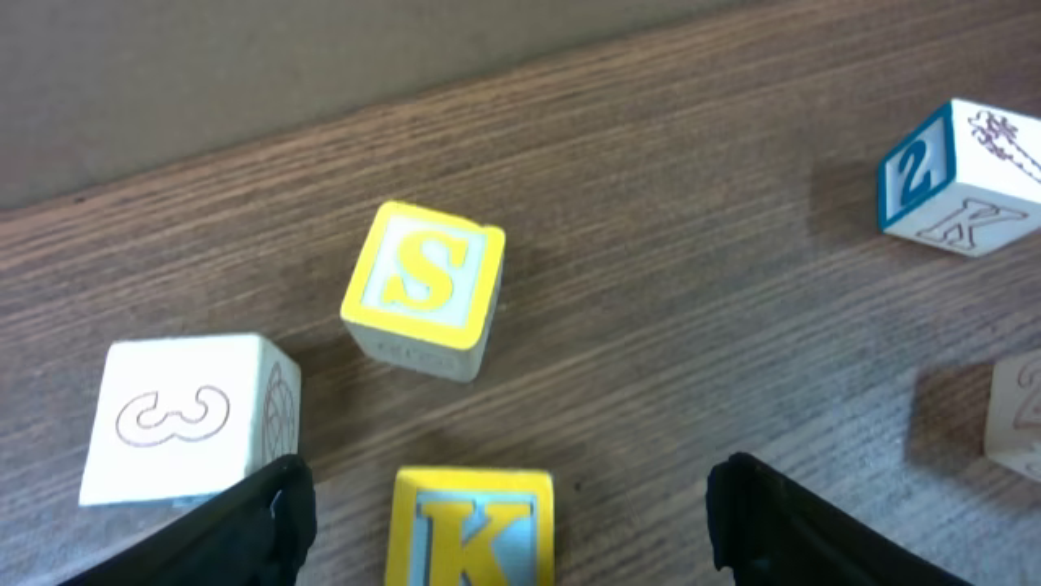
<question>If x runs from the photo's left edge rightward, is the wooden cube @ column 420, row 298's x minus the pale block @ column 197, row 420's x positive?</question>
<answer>Yes</answer>
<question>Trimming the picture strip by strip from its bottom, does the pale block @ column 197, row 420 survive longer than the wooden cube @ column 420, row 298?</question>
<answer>No</answer>
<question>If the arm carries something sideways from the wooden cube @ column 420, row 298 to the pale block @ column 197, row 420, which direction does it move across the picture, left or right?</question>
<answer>Left</answer>
